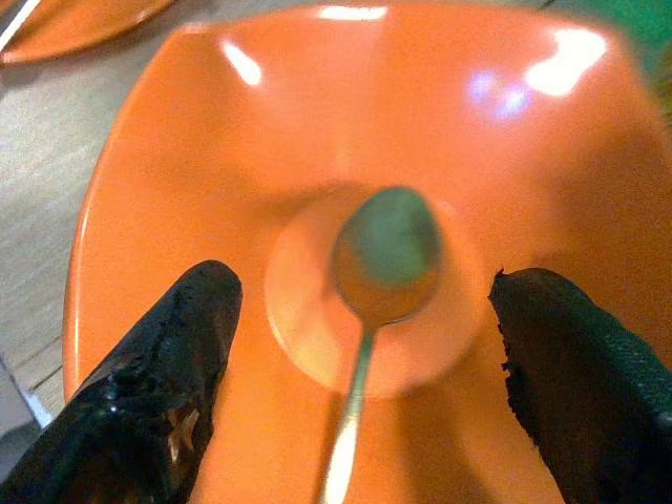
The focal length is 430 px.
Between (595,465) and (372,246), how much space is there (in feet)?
0.362

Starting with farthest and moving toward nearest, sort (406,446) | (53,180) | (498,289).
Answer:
(53,180), (406,446), (498,289)

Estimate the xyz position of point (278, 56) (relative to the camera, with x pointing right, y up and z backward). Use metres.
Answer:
(-0.021, 0.066, -0.149)

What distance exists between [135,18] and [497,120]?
17.9cm

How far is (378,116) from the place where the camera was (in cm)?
16.3

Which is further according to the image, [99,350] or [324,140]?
[324,140]

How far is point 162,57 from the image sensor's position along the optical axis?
0.450 ft

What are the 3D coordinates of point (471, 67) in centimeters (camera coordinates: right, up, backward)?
(4.6, 6.2, -14.9)

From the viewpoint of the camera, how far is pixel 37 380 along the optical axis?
0.164 meters

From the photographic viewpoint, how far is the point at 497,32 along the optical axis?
143 mm

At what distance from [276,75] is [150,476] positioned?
13.1cm

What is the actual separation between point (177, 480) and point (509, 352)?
0.071m

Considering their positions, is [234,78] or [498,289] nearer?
[498,289]

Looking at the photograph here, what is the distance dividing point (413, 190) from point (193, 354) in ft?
0.402

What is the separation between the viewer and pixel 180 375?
0.065 m

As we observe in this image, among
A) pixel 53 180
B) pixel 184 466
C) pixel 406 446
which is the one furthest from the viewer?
pixel 53 180

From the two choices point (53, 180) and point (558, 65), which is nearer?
point (558, 65)

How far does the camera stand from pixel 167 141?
0.142 metres

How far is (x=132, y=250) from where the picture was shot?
13.5 cm

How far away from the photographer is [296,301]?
0.543 ft

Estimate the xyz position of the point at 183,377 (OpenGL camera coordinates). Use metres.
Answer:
(-0.024, -0.020, -0.065)

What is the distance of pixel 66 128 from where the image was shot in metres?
0.201

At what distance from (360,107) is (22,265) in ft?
0.508
